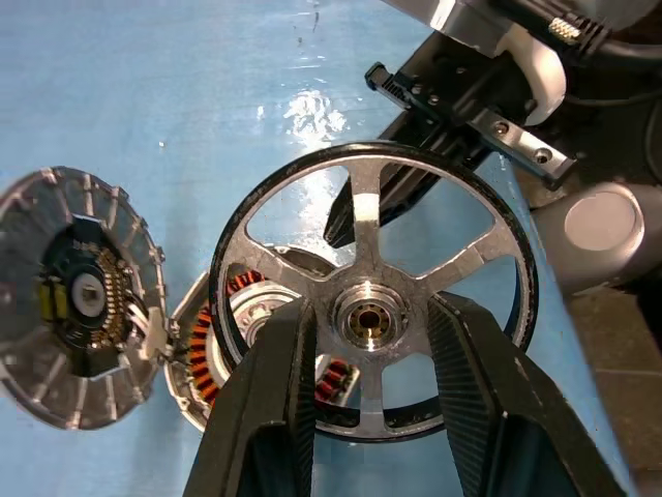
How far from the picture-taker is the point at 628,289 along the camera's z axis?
1.223ft

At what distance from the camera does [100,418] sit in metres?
0.132

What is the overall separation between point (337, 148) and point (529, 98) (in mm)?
104

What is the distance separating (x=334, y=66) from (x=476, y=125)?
21.7 centimetres

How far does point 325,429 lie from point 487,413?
0.213 ft

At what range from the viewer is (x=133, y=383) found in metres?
0.149

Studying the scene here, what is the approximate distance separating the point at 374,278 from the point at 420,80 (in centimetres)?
9.6

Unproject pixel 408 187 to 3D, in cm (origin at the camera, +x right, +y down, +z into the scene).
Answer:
(2.9, -2.4, 15.2)

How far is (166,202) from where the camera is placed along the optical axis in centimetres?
28.1

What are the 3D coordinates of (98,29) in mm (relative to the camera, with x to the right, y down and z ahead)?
(-214, -205, 367)

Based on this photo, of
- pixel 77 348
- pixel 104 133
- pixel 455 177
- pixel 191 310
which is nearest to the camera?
pixel 455 177

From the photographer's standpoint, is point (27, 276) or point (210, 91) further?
point (210, 91)

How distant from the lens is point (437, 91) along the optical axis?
0.156 metres

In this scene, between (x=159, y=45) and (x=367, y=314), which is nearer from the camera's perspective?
(x=367, y=314)

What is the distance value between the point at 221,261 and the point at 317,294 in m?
0.030

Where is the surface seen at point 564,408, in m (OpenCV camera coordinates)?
(0.037, 0.025, 0.064)

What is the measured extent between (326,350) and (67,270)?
0.291ft

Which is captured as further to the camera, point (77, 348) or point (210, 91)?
point (210, 91)

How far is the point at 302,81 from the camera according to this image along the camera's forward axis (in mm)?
327

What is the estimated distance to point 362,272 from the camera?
0.347 feet

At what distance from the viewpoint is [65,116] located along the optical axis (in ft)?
1.057

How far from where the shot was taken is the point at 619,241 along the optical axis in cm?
35.0

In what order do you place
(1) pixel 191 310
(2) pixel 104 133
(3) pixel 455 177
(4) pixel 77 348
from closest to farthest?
1. (3) pixel 455 177
2. (4) pixel 77 348
3. (1) pixel 191 310
4. (2) pixel 104 133
